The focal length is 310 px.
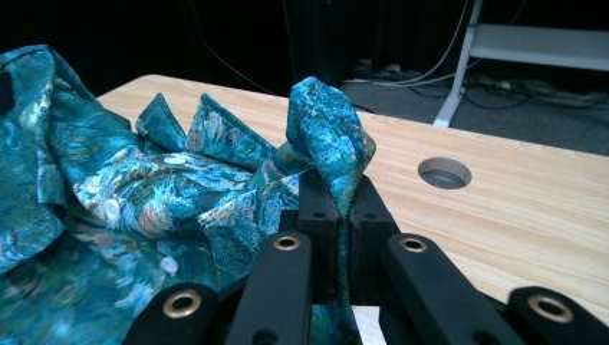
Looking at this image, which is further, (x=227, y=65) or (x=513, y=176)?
(x=227, y=65)

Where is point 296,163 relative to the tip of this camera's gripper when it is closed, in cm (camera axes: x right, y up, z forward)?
(-1.2, 1.0, 0.3)

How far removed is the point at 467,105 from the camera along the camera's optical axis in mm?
1589

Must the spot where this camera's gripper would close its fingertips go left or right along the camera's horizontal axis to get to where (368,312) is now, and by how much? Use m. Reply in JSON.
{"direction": "right", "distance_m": 0.034}

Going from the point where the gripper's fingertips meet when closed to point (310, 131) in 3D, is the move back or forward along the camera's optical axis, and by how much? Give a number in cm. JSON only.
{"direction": "back", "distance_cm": 1.7}

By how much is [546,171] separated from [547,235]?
0.277 feet

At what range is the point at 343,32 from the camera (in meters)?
1.70

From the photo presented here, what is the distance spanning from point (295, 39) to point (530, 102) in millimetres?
1226

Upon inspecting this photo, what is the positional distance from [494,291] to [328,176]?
190 millimetres

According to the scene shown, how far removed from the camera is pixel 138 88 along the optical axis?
0.54 m

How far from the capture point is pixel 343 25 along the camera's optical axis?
1.68 m

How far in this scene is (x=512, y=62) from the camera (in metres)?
1.67

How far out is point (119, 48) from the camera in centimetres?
105.5

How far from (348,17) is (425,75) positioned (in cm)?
56.4

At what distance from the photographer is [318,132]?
0.309 ft

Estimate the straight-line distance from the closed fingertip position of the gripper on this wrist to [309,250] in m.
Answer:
0.05

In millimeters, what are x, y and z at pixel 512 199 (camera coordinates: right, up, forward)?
(184, -24, 274)

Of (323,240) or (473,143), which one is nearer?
(323,240)

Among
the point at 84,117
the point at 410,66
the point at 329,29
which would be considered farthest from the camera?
the point at 410,66

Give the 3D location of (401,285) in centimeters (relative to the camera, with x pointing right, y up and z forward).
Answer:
(1.9, -2.2, 6.2)

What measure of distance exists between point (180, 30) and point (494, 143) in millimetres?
1235

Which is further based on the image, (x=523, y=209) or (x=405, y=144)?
(x=405, y=144)

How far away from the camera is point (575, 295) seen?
0.20 m

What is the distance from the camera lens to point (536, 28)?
4.733 ft

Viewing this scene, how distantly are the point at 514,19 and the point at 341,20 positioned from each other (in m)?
0.82

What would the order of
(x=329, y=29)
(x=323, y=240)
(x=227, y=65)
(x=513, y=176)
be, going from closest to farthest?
(x=323, y=240), (x=513, y=176), (x=227, y=65), (x=329, y=29)

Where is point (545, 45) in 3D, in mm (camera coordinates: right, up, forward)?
(1073, 565, 1378)
